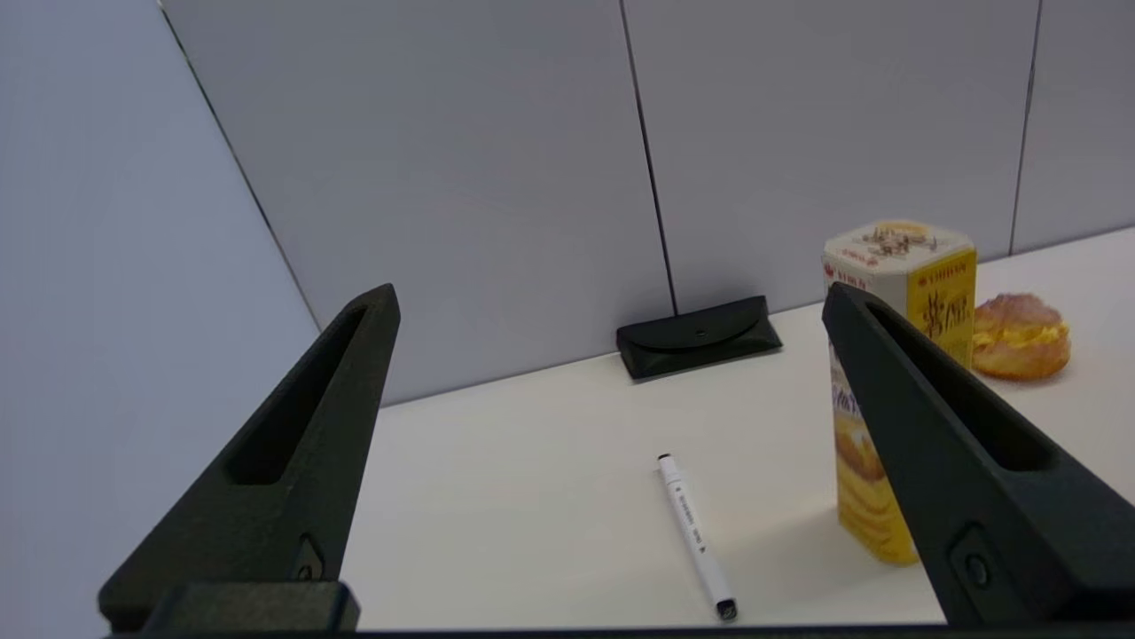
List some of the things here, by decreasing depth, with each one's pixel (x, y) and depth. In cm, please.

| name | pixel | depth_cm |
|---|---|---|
| bread bun | [1016, 336] | 47.5 |
| white marker pen | [712, 578] | 38.1 |
| yellow carton box | [927, 273] | 27.2 |

